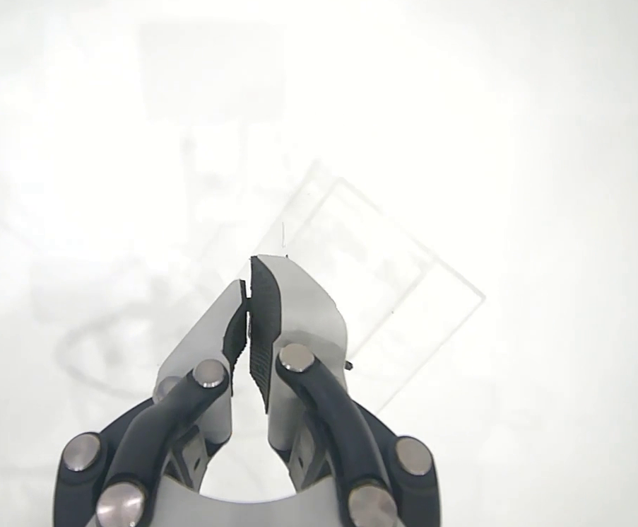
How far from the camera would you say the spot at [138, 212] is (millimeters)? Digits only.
168
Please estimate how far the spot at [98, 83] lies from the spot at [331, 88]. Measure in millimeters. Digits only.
115
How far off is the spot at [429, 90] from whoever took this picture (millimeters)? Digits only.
189
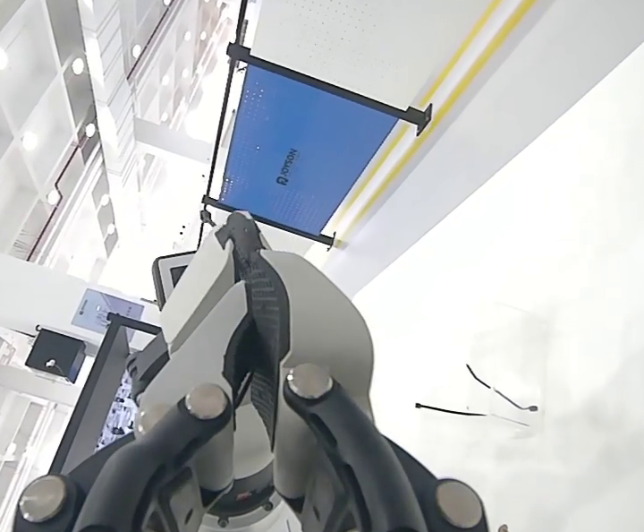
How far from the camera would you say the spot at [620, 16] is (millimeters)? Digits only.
1266
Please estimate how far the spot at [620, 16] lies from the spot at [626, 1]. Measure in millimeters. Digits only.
45
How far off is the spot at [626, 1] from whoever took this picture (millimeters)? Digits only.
1257
